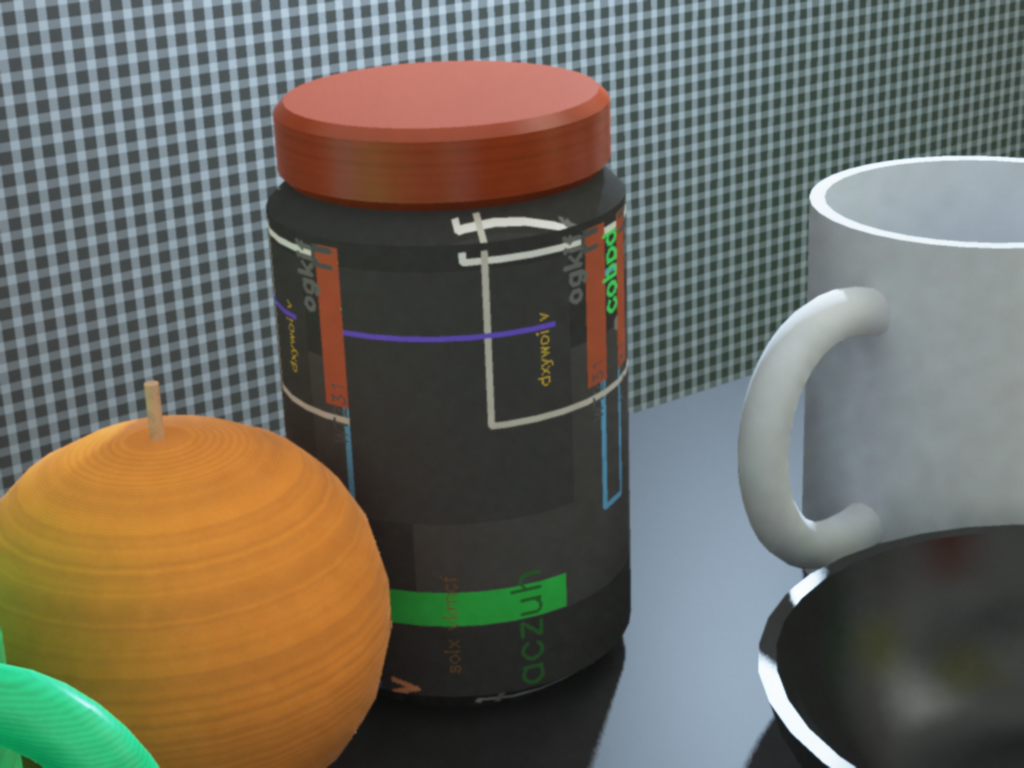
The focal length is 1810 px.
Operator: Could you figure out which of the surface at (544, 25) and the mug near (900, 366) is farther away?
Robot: The surface at (544, 25)
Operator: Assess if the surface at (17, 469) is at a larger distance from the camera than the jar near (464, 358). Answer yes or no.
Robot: Yes
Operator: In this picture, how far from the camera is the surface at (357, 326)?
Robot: 32.9 cm
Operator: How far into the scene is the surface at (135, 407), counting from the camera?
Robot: 75.1 cm
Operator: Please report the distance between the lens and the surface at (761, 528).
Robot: 35.8 cm
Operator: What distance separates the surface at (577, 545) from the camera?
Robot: 35.1 cm
